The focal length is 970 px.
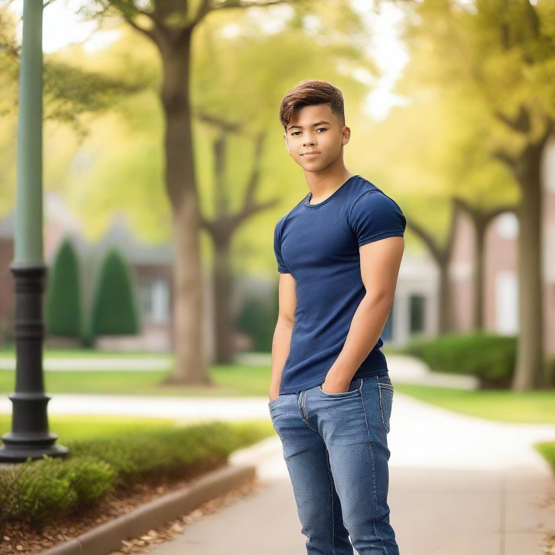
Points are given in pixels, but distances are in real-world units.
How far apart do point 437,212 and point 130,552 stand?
28.8 m

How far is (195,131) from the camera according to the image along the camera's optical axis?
1117 inches

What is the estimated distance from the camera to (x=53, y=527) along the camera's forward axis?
5328 mm

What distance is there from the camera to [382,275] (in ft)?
10.5

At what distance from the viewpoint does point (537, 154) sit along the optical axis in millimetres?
20188

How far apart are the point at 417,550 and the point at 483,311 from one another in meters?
24.8

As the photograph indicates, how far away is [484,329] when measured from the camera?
3031 centimetres

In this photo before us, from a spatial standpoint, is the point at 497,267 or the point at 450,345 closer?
the point at 450,345

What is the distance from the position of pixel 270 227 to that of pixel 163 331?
1319 centimetres

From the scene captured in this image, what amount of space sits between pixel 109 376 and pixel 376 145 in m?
10.2

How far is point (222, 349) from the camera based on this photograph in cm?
3159

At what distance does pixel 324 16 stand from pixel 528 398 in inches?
414

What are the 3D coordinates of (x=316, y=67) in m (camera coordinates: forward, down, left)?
(24.92, -5.37, -1.00)

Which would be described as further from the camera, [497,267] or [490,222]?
[497,267]

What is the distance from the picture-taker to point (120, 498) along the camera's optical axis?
639 cm

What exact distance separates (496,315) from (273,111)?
50.5 feet

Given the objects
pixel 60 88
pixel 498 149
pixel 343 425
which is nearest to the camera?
pixel 343 425

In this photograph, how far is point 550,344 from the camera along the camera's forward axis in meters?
32.7

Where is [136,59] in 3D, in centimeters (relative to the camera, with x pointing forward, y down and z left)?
(2391, -535, 345)

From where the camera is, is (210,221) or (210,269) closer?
(210,221)

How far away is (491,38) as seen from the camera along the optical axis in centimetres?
1822

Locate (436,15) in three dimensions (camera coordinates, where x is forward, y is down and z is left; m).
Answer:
(18.09, -4.85, -2.94)

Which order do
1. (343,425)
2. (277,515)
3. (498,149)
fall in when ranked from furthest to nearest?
(498,149)
(277,515)
(343,425)
